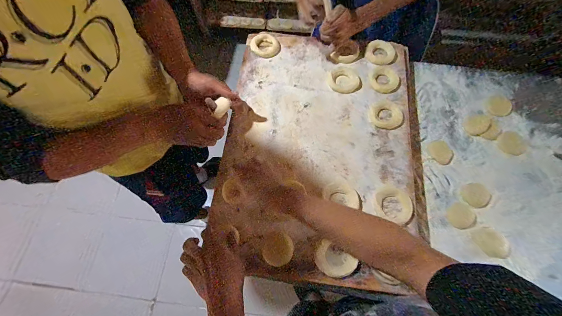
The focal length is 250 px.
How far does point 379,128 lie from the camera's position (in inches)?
23.48

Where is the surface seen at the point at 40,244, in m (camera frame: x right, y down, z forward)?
(-1.327, 0.475, 1.381)

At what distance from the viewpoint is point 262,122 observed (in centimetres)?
60.7

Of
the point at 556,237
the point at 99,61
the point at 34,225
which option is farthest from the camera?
the point at 34,225

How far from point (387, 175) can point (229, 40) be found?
5.537 feet

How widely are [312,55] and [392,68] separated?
0.210 meters

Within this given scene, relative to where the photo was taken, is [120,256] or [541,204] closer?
[541,204]

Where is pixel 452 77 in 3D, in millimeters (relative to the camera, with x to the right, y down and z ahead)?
(492, -230, 718)

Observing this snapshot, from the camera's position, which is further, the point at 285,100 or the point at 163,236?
the point at 163,236

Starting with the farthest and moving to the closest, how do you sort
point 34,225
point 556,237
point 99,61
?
point 34,225, point 556,237, point 99,61

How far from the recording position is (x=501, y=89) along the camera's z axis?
0.696 meters

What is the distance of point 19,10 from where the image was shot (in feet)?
1.133

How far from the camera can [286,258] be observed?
48.3cm

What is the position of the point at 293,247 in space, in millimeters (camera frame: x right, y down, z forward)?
(24, 175, 490)

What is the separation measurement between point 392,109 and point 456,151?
0.669 ft

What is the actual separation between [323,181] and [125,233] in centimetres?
144.7

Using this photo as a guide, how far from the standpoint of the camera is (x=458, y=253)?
542 millimetres

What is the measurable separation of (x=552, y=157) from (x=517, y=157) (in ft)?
0.300

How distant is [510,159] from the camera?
627 millimetres

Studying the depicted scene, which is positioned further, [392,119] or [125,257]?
[125,257]

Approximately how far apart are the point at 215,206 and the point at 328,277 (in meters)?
0.263

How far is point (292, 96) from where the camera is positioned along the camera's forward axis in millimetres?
636

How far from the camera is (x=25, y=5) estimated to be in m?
0.348
